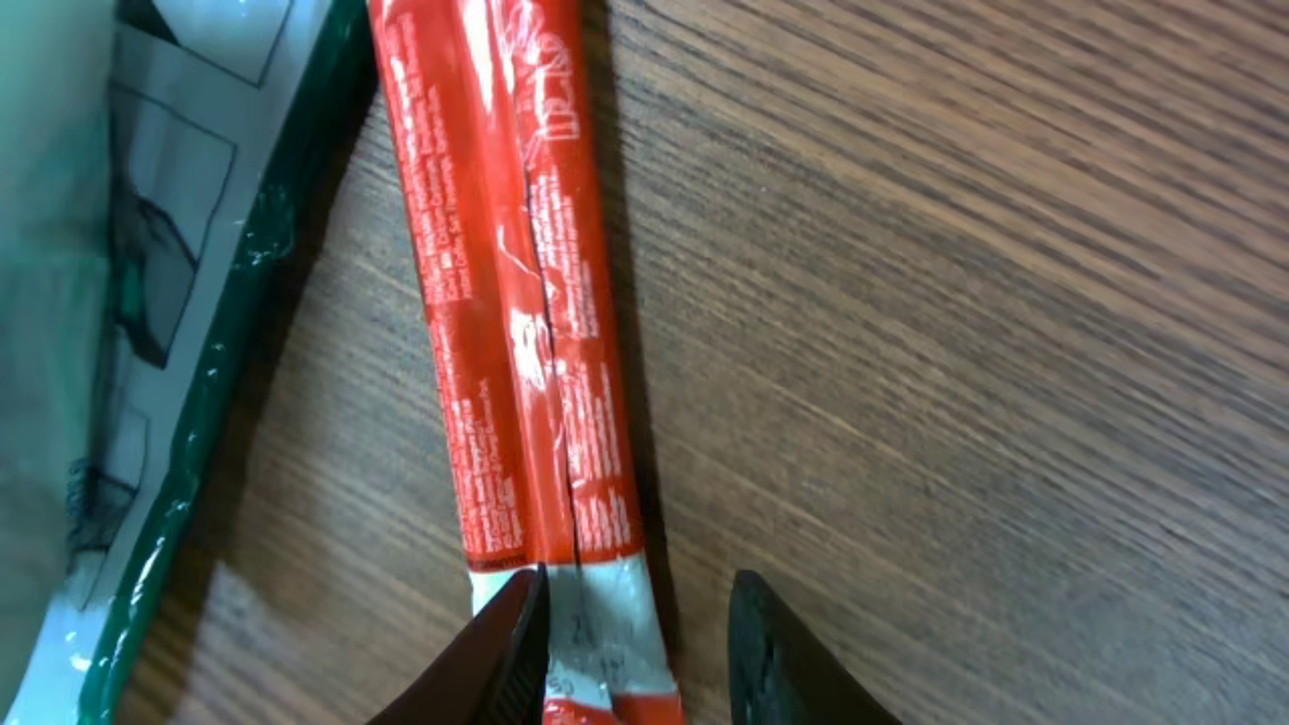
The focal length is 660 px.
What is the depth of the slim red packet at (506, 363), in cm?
10.3
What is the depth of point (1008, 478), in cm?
9.5
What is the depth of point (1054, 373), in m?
0.092
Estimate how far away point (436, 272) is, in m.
0.099
